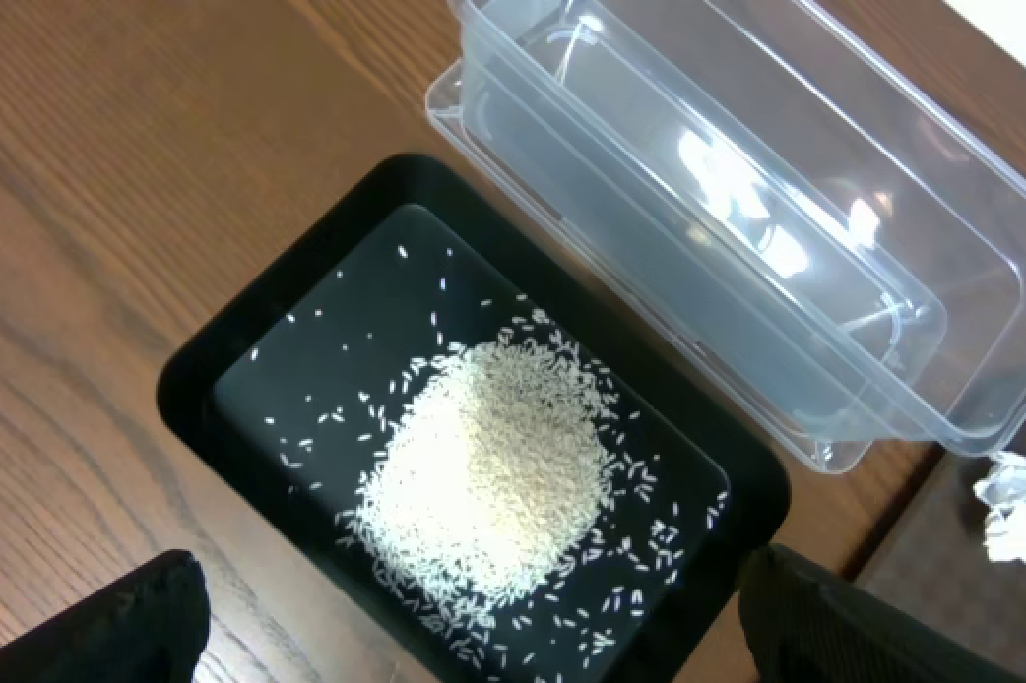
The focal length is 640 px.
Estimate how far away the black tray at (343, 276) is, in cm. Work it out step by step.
True size ≈ 28.7 cm
Edge pixels: (270, 268), (695, 645)
Apparent size = √((695 - 270)² + (645 - 268)²) = 568 px
Depth = focal length · true size / apparent size = 640 · 28.7 / 568 = 32.3 cm
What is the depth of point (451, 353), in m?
0.35
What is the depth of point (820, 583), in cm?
7.8
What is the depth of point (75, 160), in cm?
35.1
